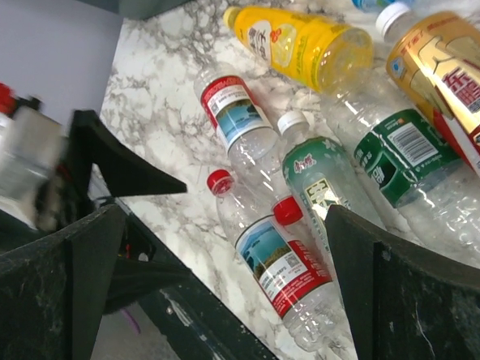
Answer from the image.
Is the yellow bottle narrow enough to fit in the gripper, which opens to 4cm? No.
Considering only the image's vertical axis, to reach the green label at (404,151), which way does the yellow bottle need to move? down
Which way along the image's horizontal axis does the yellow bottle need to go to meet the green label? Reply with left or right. right
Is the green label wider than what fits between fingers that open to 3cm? Yes.
